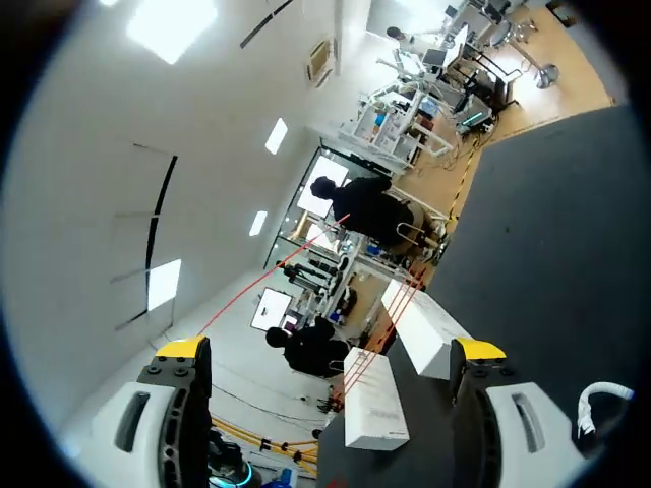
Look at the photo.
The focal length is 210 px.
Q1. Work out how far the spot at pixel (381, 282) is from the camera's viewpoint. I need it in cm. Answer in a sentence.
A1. It's roughly 315 cm from the lens.

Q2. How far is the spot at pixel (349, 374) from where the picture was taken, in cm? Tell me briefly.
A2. About 46 cm.

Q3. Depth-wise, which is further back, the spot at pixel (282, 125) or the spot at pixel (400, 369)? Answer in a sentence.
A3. The spot at pixel (282, 125) is further.

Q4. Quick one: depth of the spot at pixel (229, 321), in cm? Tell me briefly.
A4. Maybe 342 cm.

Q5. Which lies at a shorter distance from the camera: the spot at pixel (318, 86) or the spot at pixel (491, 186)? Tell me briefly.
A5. the spot at pixel (491, 186)

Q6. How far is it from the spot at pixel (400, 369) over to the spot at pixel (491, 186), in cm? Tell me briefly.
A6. roughly 50 cm

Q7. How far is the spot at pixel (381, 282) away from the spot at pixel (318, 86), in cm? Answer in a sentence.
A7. It comes to 401 cm.

